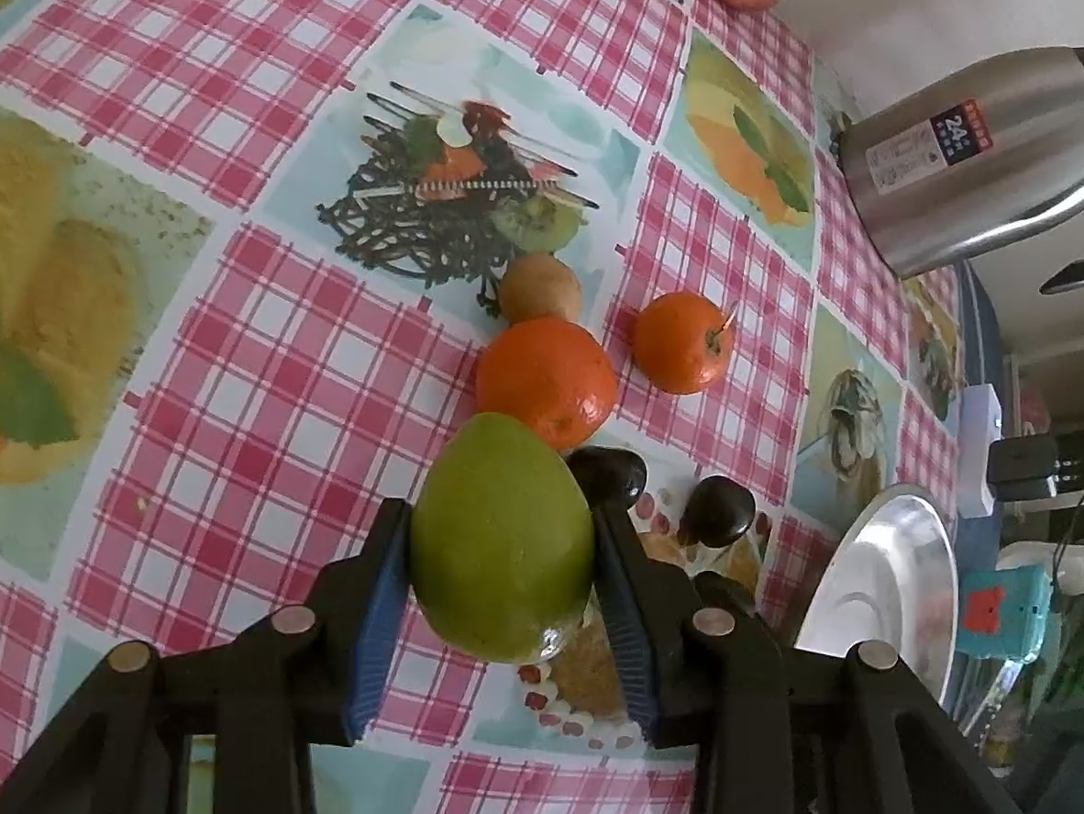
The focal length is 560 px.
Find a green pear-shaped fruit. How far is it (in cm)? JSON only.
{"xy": [503, 524], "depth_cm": 9.7}
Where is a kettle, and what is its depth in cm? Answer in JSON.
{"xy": [942, 156], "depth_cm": 25.7}
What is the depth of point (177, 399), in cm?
13.3
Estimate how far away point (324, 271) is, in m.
0.159
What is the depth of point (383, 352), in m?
0.162
